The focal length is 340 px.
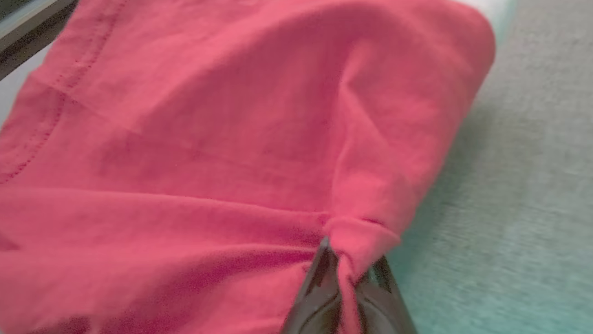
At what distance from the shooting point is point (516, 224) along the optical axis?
9.3 centimetres

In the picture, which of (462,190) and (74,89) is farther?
(74,89)

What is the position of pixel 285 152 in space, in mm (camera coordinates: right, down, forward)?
(-4, -5, 118)

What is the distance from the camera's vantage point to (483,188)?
0.343ft

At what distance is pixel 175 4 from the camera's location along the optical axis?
0.504 feet

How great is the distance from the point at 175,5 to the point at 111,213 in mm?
87

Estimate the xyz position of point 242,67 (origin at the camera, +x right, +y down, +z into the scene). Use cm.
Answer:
(-1.7, -3.2, 12.0)

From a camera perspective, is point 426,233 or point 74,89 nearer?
point 426,233

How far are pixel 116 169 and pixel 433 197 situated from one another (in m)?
0.115

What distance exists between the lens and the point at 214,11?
14.5 cm

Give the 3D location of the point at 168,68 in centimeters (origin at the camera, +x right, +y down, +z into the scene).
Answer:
(-4.6, -3.5, 13.7)

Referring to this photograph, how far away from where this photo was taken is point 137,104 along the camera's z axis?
13.5 cm

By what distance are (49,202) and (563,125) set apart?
0.612 ft

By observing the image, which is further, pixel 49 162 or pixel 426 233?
pixel 49 162

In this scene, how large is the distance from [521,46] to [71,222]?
19.4 cm

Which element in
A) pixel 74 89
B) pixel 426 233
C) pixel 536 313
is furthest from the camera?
pixel 74 89

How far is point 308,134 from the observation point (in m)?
0.116

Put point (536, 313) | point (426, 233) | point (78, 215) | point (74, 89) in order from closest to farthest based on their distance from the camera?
point (536, 313) < point (426, 233) < point (78, 215) < point (74, 89)

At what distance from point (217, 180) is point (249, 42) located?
1.86 inches

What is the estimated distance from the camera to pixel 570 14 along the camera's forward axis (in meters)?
0.152

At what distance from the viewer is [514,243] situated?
0.293 ft

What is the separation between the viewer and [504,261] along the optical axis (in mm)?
87

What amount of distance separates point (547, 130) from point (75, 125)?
178mm
